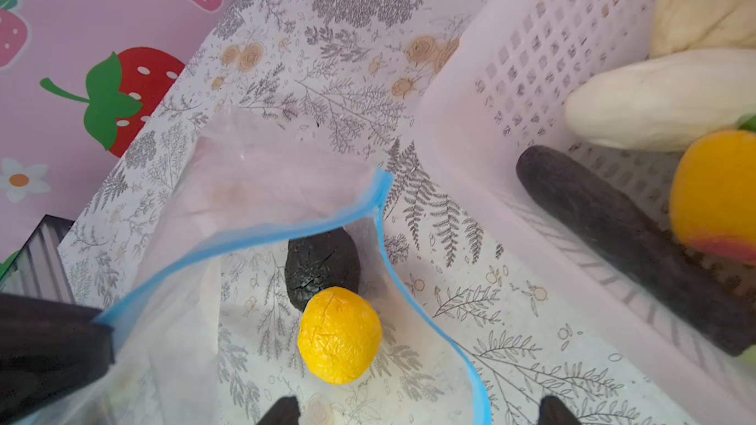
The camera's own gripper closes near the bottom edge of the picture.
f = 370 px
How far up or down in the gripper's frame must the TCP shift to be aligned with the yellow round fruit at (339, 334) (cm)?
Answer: Shift 7.8 cm down.
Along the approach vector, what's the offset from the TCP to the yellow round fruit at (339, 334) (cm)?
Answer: Roughly 10.7 cm ahead of the tips.
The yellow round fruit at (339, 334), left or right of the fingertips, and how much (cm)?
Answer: 4.5 cm to the left, roughly.
